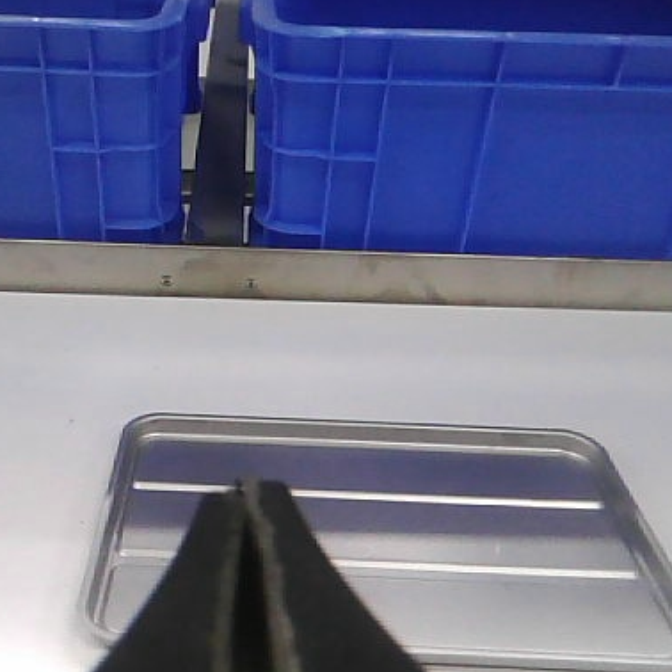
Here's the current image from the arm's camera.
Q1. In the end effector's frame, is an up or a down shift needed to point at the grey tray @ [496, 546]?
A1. down

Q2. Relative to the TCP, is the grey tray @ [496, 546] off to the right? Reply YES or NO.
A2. YES

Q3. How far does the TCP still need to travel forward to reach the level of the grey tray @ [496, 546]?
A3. roughly 0.221 m

